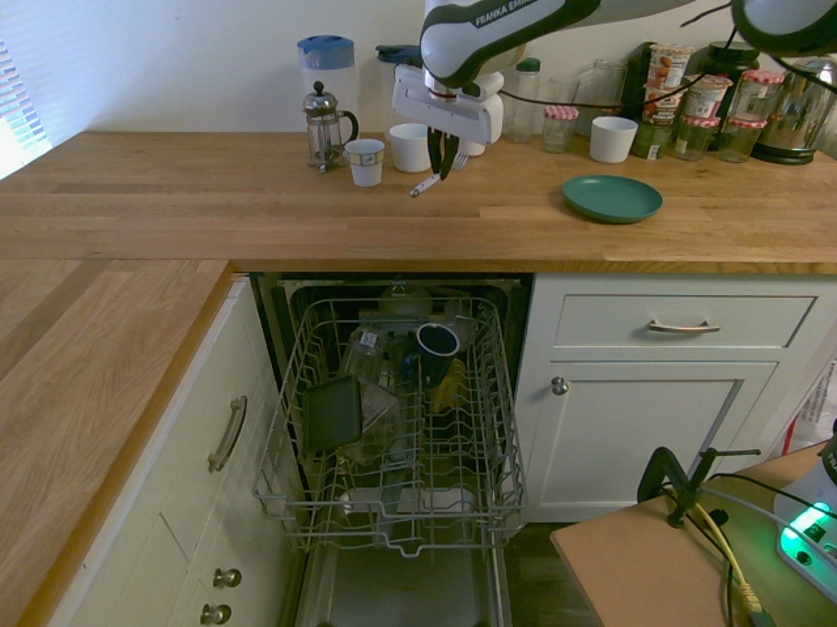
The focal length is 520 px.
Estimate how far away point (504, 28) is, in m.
0.607
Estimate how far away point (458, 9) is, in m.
0.638
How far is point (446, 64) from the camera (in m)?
0.670
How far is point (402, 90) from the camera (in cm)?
89.1
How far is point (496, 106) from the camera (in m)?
0.823
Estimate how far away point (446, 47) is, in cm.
65.7
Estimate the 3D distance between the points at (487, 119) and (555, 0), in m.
0.267
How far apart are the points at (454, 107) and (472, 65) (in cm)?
19.7
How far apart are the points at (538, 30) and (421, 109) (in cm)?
33.1
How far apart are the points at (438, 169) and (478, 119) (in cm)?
14.7
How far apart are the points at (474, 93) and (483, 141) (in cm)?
8.3
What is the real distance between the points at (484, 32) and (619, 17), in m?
0.151
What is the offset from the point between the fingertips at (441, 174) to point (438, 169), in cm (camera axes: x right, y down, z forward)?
-0.5, -0.7, -1.0
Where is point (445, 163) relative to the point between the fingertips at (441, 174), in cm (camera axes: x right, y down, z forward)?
0.6, -0.9, -3.6
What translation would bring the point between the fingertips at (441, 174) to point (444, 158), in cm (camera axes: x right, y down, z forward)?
0.3, -1.7, -4.1
